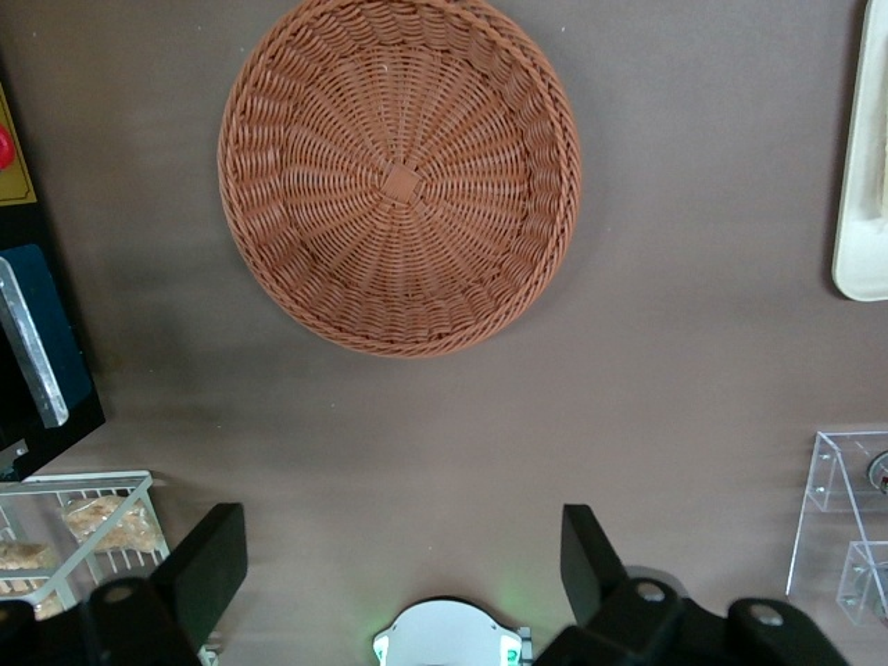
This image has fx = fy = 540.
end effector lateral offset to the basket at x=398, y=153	2.8cm to the left
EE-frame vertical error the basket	16.1cm up
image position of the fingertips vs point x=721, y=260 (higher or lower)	lower
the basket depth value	46.1cm
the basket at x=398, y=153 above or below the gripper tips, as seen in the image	above
